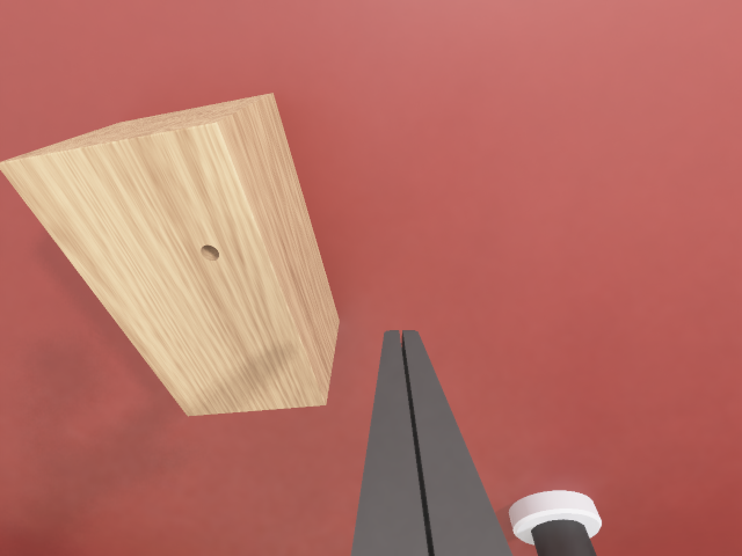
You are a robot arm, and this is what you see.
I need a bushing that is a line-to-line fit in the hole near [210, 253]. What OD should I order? about 0.7 cm
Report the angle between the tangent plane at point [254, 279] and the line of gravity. about 90 degrees
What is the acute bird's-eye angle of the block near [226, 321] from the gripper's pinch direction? about 80 degrees
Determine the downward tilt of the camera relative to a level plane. about 55 degrees
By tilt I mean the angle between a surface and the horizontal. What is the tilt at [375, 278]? about 0 degrees
